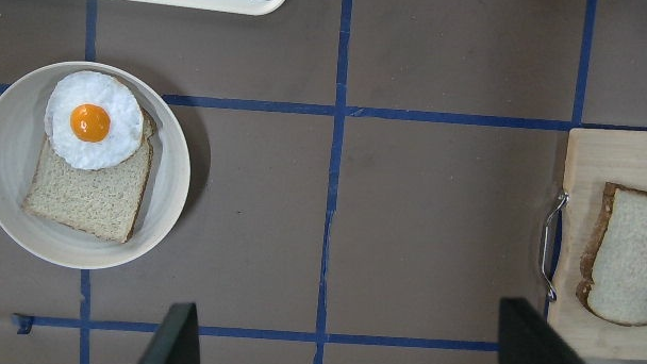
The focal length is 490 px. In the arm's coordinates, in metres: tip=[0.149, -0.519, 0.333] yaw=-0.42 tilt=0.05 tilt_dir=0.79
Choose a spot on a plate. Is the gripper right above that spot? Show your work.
Plate: at (4, 185)
Going straight down, the gripper lands at: (316, 169)
Gap right in the picture ≈ -0.301 m
Gap up in the picture ≈ -0.004 m
Picture right, in the arm's axes = (cos(yaw), sin(yaw)) = (cos(-0.42), sin(-0.42)) = (0.913, -0.408)
Picture up, in the arm's axes = (-sin(yaw), cos(yaw)) = (0.408, 0.913)
Move = gap right × picture right + gap up × picture up = -0.301 × (0.913, -0.408) + (-0.004) × (0.408, 0.913) = (-0.276, 0.119) m
New position = tip + move = (0.149, -0.519) + (-0.276, 0.119) = (-0.127, -0.400) m
Distance to move = √((-0.276)² + 0.119²) = 0.301 m
Lined up (within 0.02 m)? 0.301 ≥ 0.02, so no
